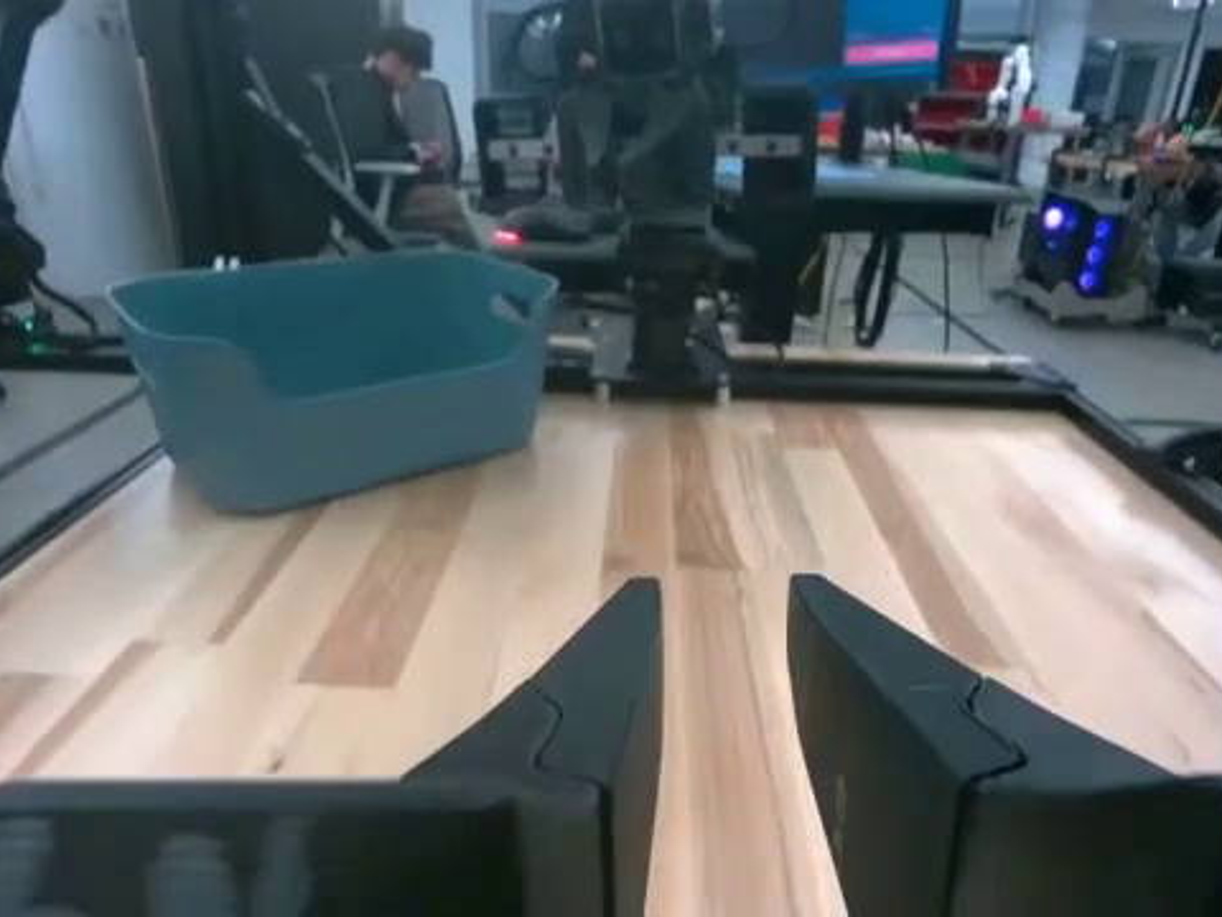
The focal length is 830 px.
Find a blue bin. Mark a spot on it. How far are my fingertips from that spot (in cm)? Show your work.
Where the fingertips would meet: at (727, 604), depth ≈ 10.9 cm
Blue bin: at (278, 340), depth ≈ 63.6 cm
Ahead = object depth − fingertip depth = 63.6 − 10.9 = 52.7 cm
Right of the fingertips ≈ -29.5 cm
Down from the fingertips ≈ -11.4 cm
Straight-line distance = √(ahead² + right² + down²) = √(52.7² + (-29.5)² + (-11.4)²) = 61.5 cm
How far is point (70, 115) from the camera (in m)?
3.37
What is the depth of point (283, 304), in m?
0.63
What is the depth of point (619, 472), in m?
0.60
